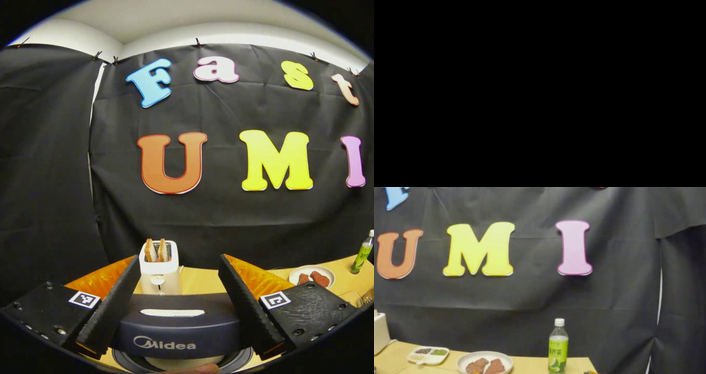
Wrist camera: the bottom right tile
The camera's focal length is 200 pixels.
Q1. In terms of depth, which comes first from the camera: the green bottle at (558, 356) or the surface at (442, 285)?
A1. the green bottle at (558, 356)

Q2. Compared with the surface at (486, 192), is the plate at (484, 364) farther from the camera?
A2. no

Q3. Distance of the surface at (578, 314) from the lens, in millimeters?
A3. 944 millimeters

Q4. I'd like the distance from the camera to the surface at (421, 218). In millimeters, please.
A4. 883 millimeters

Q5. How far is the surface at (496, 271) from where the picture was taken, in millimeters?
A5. 939 millimeters

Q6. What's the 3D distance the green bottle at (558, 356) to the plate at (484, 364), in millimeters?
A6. 274 millimeters

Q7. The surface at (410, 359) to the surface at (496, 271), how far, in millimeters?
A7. 608 millimeters

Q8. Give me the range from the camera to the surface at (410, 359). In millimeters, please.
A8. 578 millimeters

